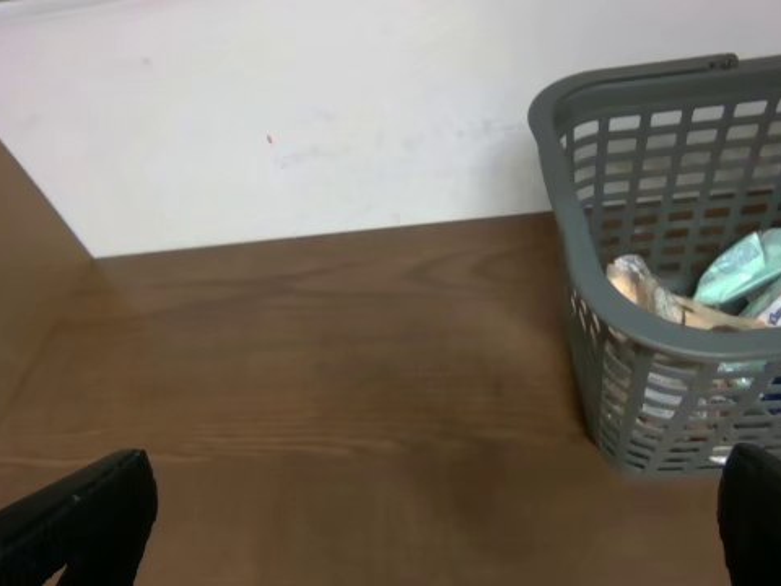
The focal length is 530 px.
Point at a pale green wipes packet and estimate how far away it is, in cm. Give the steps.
Pixel: (752, 262)
Edge pixels: (738, 242), (761, 285)
Apparent size = sqrt((761 - 738)^2 + (285 - 242)^2) = 49 px
Actual size: about 4.7 cm
Depth = focal length * actual size / apparent size = 530 * 4.7 / 49 = 50.8 cm
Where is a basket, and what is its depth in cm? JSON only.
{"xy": [690, 145], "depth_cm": 48.1}
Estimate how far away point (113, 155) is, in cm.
69.1
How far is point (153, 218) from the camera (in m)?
0.77
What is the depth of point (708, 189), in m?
0.52
